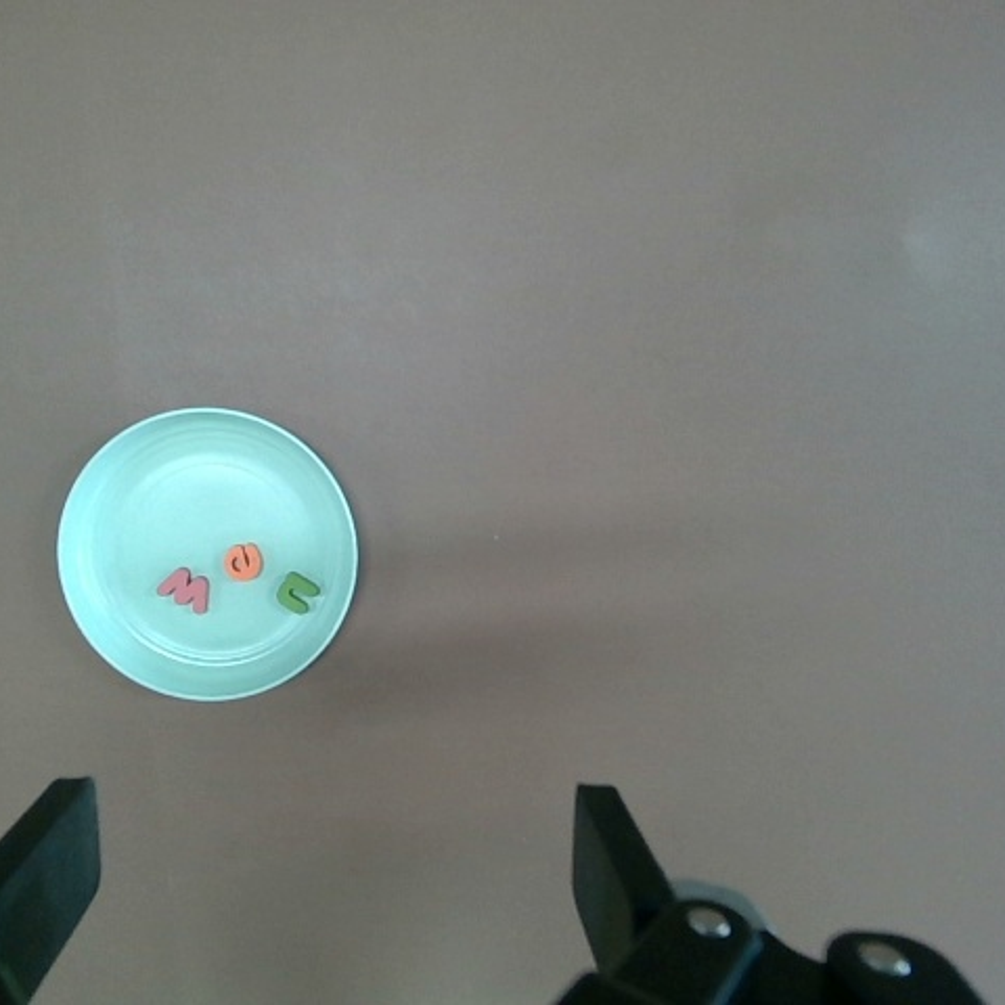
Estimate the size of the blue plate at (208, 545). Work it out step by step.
Physical size ≈ 19.8 cm
Edge pixels: (59, 554), (356, 554)
Size in the image = 356 - 59 = 297 px
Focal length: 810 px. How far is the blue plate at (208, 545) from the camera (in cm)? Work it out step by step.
Distance = focal length * physical size / size in the image = 810 * 19.8 / 297 = 54.0 cm
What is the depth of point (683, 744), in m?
0.59
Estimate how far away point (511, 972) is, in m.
0.61
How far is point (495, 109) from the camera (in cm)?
53.4
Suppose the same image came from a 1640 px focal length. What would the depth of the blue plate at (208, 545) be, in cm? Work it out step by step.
Distance = focal length * physical size / size in the image = 1640 * 19.8 / 297 = 109.3 cm
